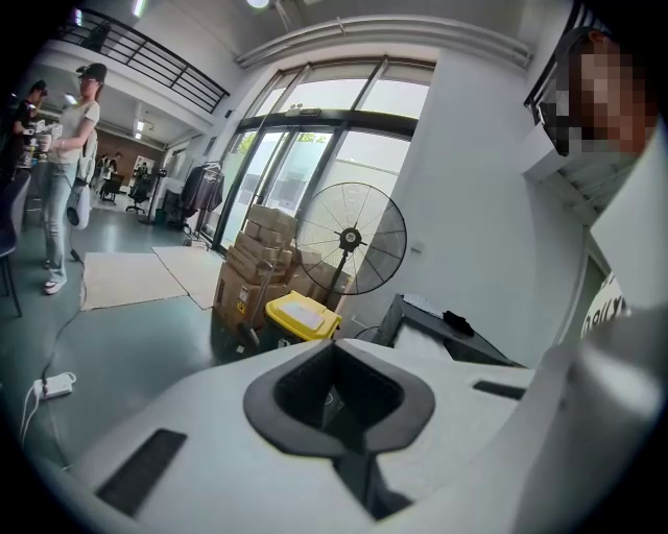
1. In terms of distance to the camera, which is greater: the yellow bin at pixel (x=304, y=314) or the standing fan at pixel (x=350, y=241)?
standing fan
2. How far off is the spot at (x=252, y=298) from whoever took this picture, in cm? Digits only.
103.9
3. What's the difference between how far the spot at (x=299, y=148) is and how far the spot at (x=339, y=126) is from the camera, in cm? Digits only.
27.5
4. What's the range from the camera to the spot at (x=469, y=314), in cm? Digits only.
103.2
